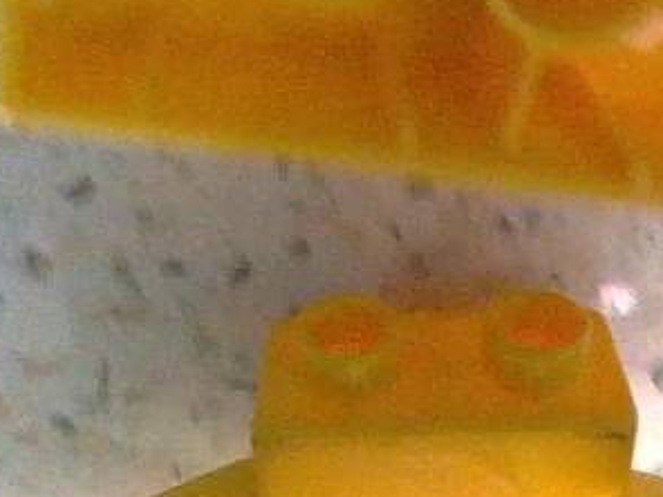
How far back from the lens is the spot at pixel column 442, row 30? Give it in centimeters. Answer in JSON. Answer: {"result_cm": 6.2}
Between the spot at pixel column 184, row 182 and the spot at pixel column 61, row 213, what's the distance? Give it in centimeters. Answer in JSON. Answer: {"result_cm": 1.1}
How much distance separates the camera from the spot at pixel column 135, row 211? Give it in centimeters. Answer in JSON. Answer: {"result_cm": 8.1}
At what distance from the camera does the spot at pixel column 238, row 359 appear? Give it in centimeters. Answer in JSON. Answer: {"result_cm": 9.1}
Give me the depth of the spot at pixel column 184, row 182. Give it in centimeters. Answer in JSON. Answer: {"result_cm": 7.9}
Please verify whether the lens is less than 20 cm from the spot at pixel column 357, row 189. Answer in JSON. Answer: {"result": true}
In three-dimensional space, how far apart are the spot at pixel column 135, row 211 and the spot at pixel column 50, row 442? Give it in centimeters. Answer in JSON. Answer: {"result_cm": 2.9}
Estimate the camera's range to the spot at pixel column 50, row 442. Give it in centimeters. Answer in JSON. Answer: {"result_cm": 9.5}
